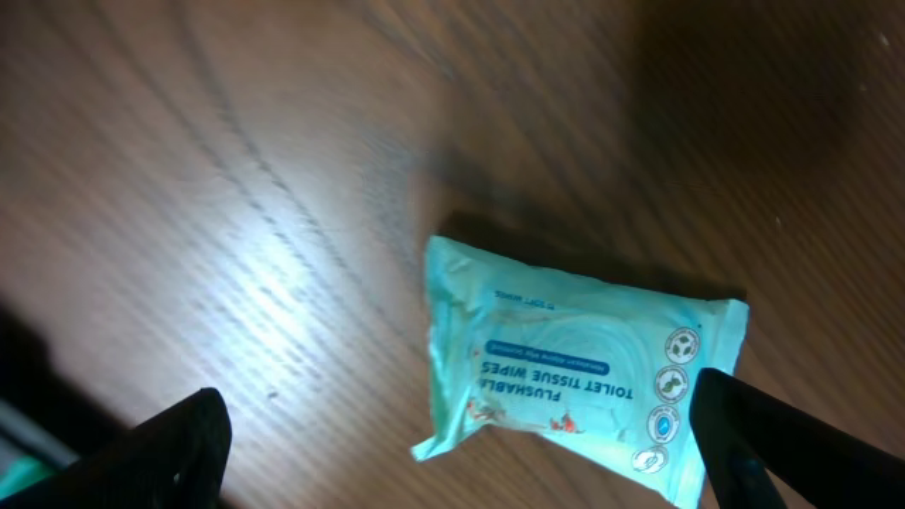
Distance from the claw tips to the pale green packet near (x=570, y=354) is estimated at 8.4 cm.
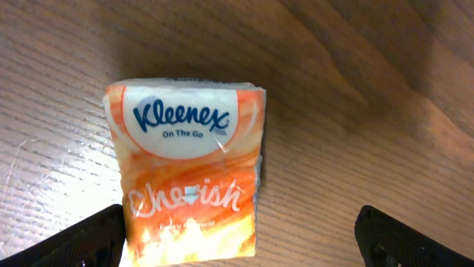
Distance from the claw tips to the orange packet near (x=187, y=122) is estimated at 4.5 cm.
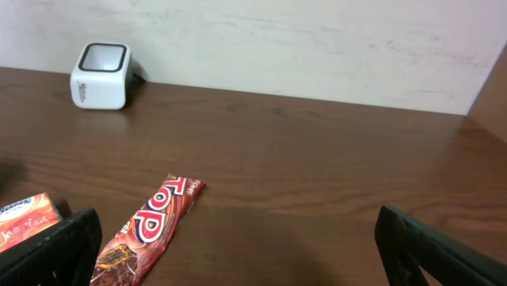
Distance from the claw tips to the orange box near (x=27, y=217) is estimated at 24.4 cm.
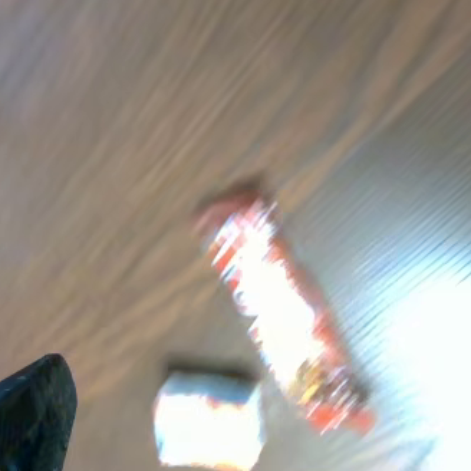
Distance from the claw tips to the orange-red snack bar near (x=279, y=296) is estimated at 22.8 cm.
